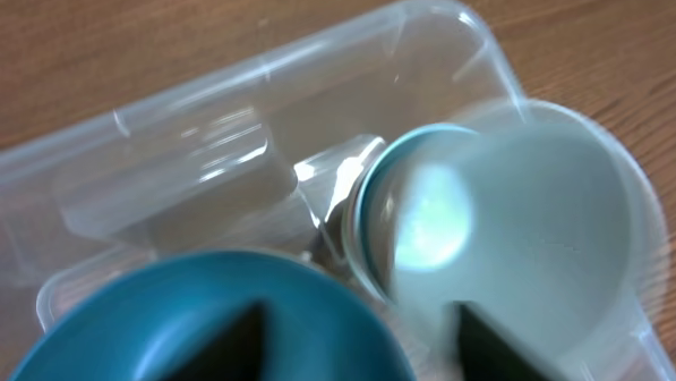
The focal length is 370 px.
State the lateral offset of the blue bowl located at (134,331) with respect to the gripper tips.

left by 11.3 cm

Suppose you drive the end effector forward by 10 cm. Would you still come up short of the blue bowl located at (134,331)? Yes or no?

no

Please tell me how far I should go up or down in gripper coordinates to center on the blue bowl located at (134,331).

down by 7.2 cm

